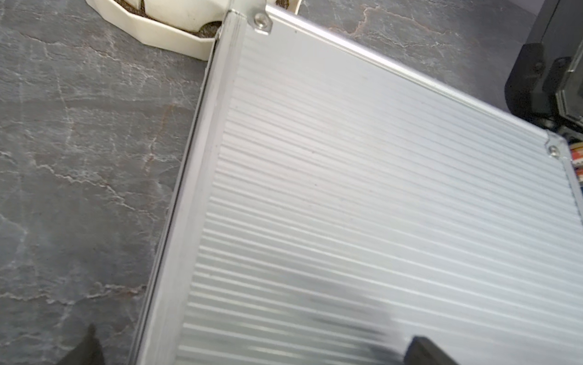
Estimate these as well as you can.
Question: depth of the point at (78, 145)
Answer: 5.4 in.

Question: the depth at the point at (334, 283)?
Answer: 4.1 in.

Question: 6 in: is the point at (303, 5) farther than that from the camera?
Answer: Yes.

Question: From this vantage point, how far off is the point at (80, 142)?
Answer: 5.4 in.

Question: Tell me which of the point at (114, 254) and the point at (442, 55) is more distant from the lens.
Answer: The point at (442, 55).

Question: From the camera, how far is the point at (239, 40)?
Answer: 4.8 in.

